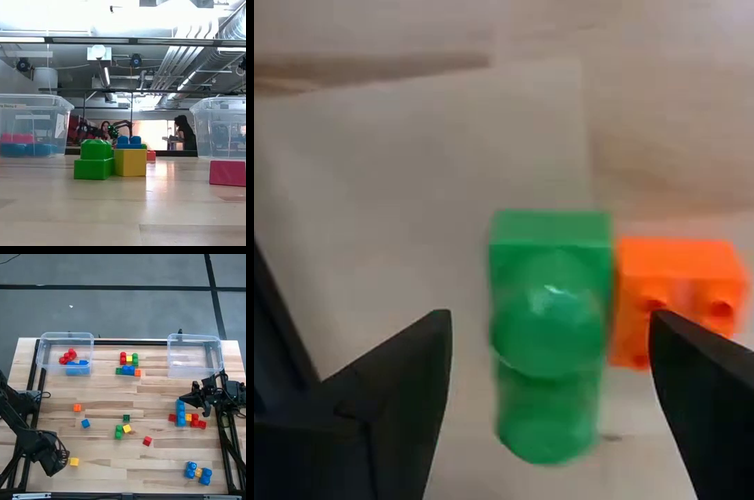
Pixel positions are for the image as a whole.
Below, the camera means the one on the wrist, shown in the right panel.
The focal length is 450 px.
> Tell me how to nudge the arm so it's aiming right at the orange block at pixel <678, 299>. Use cm.
3.0 centimetres right; 0.8 centimetres up
> Distance, please: fingertips to the green block at pixel <547, 334>. Use cm.
0.9 centimetres
